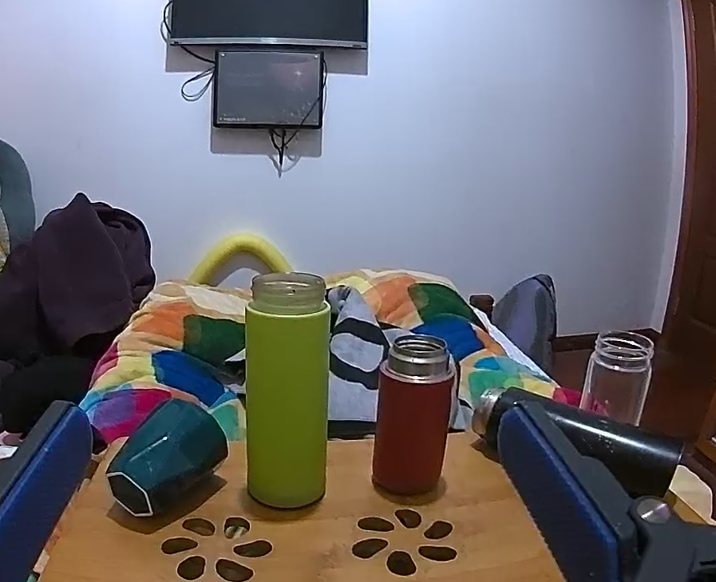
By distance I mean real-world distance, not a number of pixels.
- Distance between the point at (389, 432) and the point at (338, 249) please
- around 5.3 ft
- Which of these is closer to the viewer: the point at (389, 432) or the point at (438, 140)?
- the point at (389, 432)
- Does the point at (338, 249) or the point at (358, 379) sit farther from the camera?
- the point at (338, 249)
